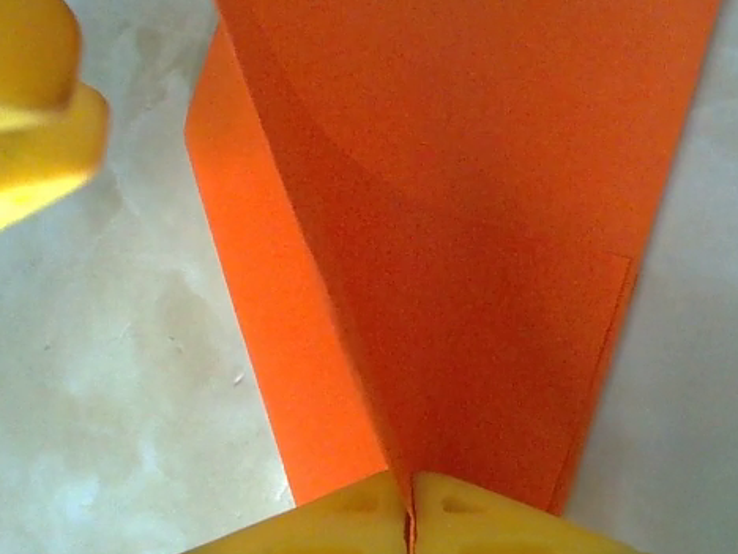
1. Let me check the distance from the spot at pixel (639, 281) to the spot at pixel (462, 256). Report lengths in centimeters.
It's about 2.8 cm.
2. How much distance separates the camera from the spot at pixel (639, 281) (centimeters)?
Roughly 8.7 cm.
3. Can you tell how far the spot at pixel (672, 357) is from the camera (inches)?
Estimated at 3.3 in.
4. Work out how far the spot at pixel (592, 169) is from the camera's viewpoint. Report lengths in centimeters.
The spot at pixel (592, 169) sits about 9.2 cm away.
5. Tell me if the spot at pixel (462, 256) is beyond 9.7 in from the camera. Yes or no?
No
